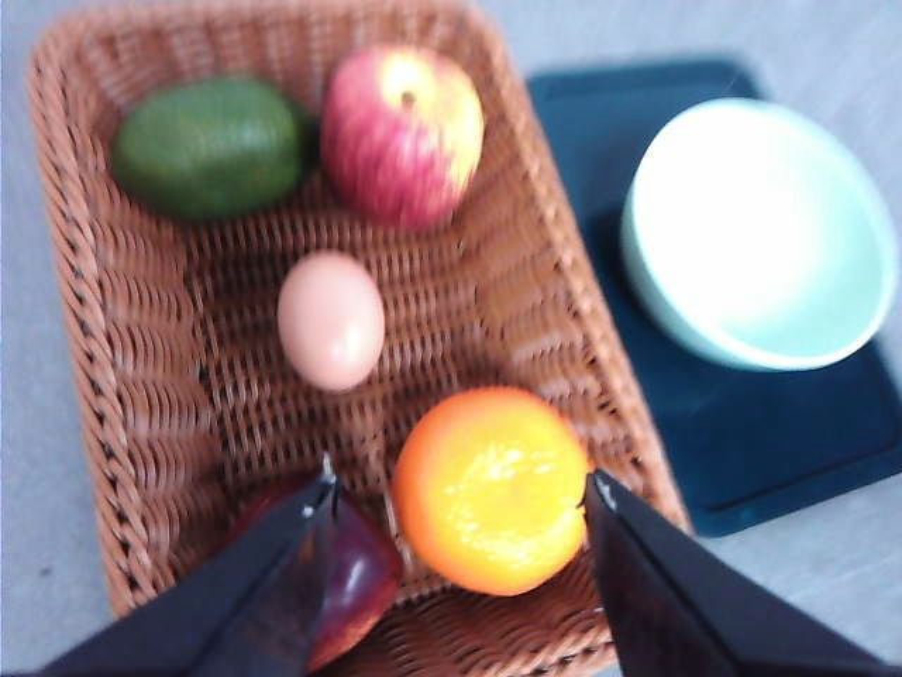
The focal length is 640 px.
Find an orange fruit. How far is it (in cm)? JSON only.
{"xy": [493, 466], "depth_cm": 23.3}
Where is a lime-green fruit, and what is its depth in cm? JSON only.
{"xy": [212, 148], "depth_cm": 25.3}
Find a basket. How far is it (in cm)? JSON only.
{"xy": [199, 415], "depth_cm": 26.2}
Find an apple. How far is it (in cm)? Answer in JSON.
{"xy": [402, 112], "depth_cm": 25.6}
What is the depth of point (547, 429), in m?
0.243
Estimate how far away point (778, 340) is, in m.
0.326
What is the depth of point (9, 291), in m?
0.279
